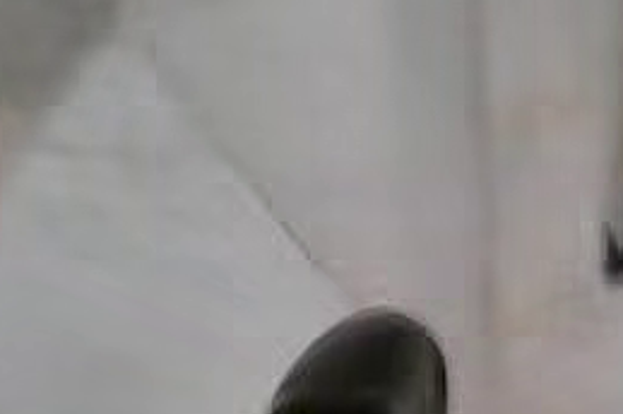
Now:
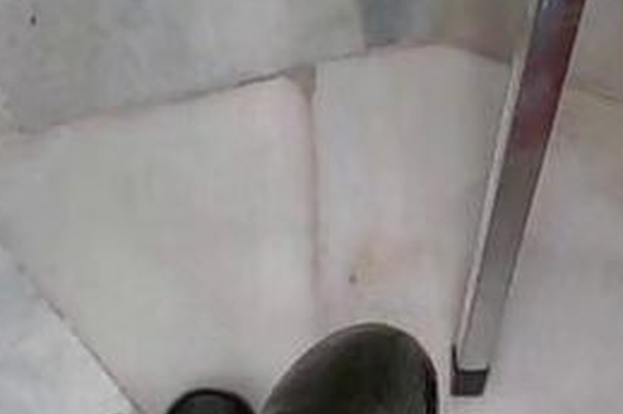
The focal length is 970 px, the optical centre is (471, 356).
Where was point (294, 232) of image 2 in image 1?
[456, 81]
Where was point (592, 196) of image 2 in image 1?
out of view
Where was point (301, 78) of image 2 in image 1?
out of view
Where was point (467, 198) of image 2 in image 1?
out of view
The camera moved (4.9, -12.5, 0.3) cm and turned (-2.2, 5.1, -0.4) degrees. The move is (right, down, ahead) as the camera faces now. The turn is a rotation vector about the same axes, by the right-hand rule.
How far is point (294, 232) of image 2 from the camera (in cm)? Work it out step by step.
In image 1: (456, 81)
Lens distortion: small
Without the rotation = (456, 81) rotated by (2.2, -5.1, 0.4) degrees = (371, 38)
Shift in y = 38 - 232 = -194 px
Pixels from centre = 38 - 356 = -318 px
Depth = (focal length * move down - pixels from centre * move ahead) / shift = (970 * (-12.5) - (-318) * 0.3) / (-194) = (-12125 - (-95.4)) / (-194) = -12029.6 / (-194) = 62.0 cm
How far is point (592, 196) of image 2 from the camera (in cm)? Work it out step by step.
In image 1: out of view, so can't triangulate
Depth: about 65.2 cm
